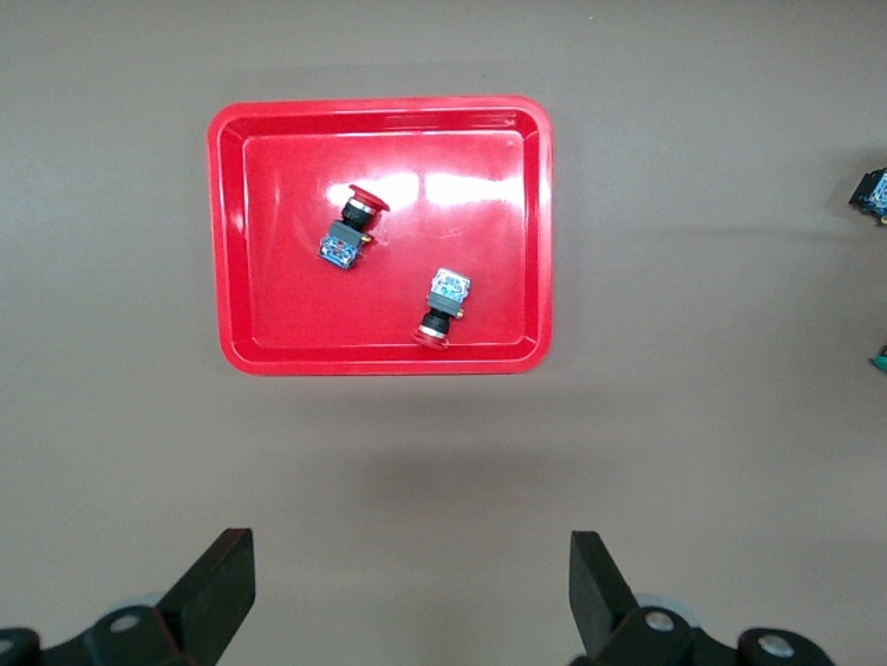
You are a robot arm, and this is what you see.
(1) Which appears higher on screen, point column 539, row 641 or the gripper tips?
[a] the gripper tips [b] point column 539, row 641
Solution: [a] the gripper tips
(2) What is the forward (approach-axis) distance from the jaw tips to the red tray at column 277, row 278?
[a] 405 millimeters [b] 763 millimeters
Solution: [a] 405 millimeters
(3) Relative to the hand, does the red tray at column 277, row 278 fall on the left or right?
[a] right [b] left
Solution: [b] left
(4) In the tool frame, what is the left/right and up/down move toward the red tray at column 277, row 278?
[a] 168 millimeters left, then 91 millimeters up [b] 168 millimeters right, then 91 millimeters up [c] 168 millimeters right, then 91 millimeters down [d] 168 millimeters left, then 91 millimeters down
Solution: [a] 168 millimeters left, then 91 millimeters up
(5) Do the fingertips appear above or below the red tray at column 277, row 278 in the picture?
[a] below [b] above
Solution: [a] below
